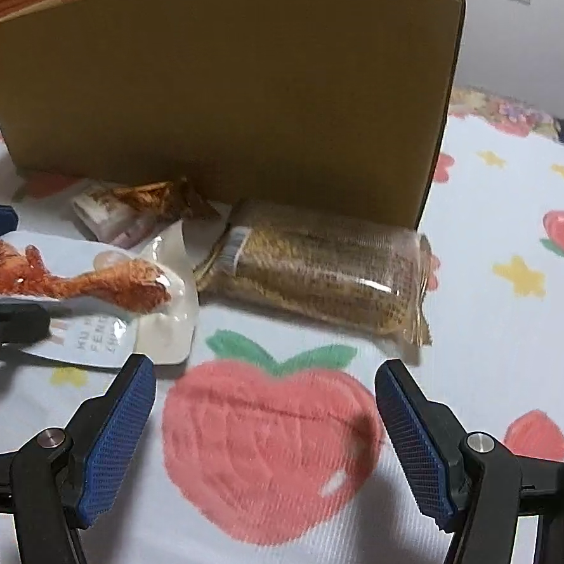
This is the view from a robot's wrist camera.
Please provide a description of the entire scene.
Several packaged items lie on a white cloth decorated with red fruit and yellow star shapes, in front of a brown cardboard box. Black gripper fingers with blue ribbed pads extend into the view from the lower edge, and another dark object with black tips is partly visible at the left edge.
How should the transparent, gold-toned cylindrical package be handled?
It should be grasped gently around its middle, so that the wrapper and its contents are not crushed.
Please tell me how long the biscuit pack at column 320, row 264 is. Reply in plain English.
The length of the biscuit pack at column 320, row 264 is about 0.091 m.
Say the depth of the biscuit pack at column 320, row 264. Reply in plain English.
From the viewpoint of this photo, the biscuit pack at column 320, row 264 is 0.155 m away.
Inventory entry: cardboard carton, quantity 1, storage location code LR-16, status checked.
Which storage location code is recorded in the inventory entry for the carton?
LR-16
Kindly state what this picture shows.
The picture shows a gripper positioned over a fruit-patterned cloth on which packaged food items rest beside a cardboard box.
